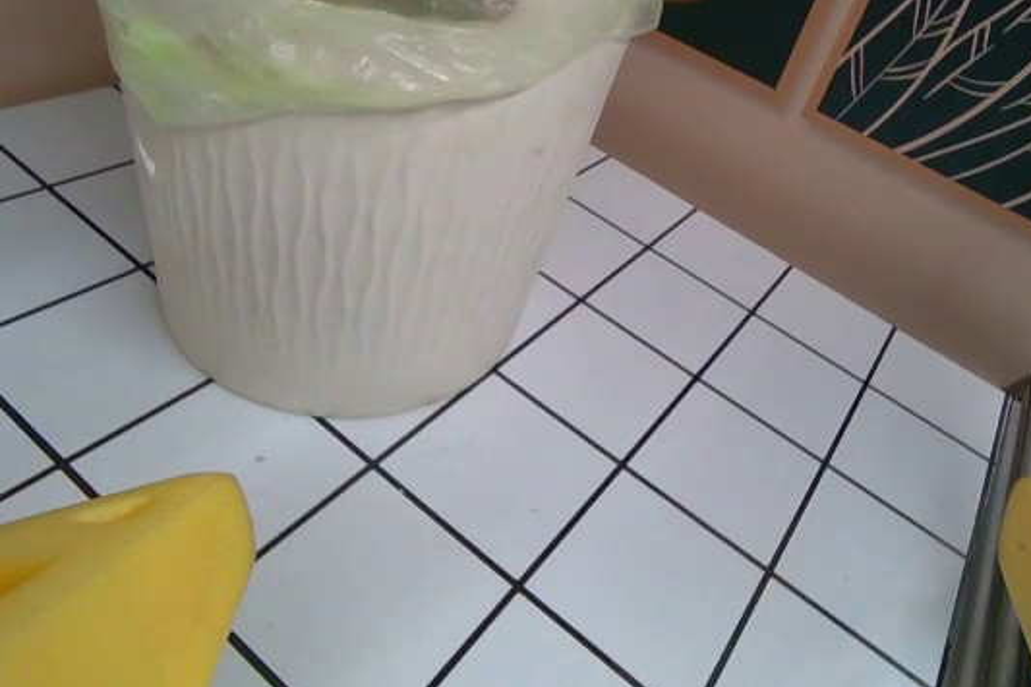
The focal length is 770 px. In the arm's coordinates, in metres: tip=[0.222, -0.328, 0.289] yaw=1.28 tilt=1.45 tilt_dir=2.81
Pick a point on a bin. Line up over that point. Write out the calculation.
Bin: pixel (368, 252)
Spot straight below the gripper: below the picture
Gap right in the picture ≈ -0.074 m
Gap up in the picture ≈ 0.214 m
Picture right, in the arm's axes = (cos(yaw), sin(yaw)) = (cos(1.28), sin(1.28)) = (0.287, 0.958)
Picture up, in the arm's axes = (-sin(yaw), cos(yaw)) = (-0.958, 0.287)
Move = gap right * picture right + gap up * picture up = -0.074 * (0.287, 0.958) + 0.214 * (-0.958, 0.287) = (-0.226, -0.009) m
New position = tip + move = (0.222, -0.328) + (-0.226, -0.009) = (-0.004, -0.337) m
Distance to move = sqrt((-0.226)^2 + (-0.009)^2) = 0.226 m
Already lined up (within 0.02 m)? 0.226 >= 0.02, so no
